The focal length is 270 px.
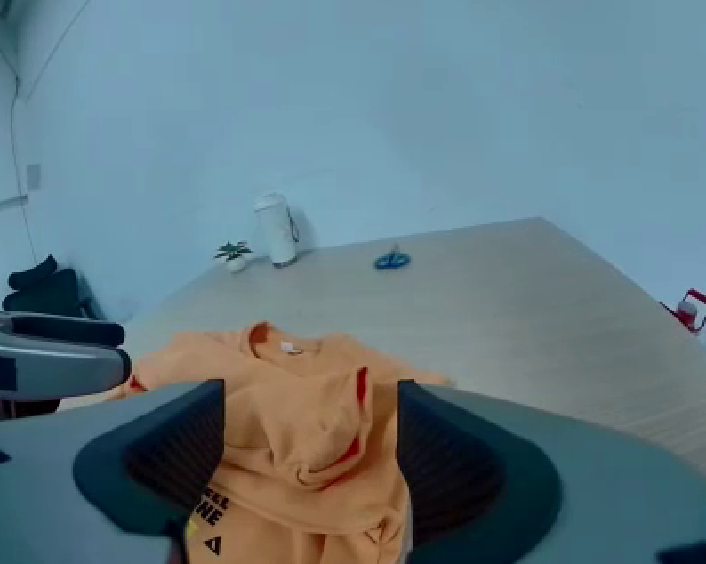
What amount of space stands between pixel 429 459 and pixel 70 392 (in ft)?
0.578

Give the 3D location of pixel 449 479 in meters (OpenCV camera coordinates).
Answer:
(0.027, 0.053, 0.065)

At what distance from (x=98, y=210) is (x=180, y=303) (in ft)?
3.074

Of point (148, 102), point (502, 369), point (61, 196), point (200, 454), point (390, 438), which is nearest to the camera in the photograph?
point (200, 454)

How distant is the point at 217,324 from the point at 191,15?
928 mm

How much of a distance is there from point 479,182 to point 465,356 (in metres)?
0.491

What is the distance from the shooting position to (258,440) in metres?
0.217

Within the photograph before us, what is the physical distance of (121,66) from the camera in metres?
0.587

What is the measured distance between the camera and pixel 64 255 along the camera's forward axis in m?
1.162

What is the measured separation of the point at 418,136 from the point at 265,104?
416 millimetres

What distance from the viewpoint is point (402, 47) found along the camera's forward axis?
19.61 inches

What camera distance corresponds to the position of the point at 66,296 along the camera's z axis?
104.6 centimetres

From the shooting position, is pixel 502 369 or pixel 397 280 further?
pixel 397 280

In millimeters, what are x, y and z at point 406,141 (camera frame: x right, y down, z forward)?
(138, -334, 602)

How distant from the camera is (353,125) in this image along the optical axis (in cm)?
60.6

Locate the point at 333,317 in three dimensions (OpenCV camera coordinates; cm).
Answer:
(-2.9, 5.5, 41.5)

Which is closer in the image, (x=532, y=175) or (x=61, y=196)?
(x=532, y=175)

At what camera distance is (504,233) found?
571 mm

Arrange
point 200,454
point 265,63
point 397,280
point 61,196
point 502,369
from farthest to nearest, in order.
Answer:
1. point 61,196
2. point 265,63
3. point 397,280
4. point 502,369
5. point 200,454

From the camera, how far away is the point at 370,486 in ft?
0.520

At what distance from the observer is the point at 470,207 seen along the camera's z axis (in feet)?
2.112

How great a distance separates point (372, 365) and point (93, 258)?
168.0 cm

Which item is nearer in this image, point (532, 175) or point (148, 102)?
point (532, 175)
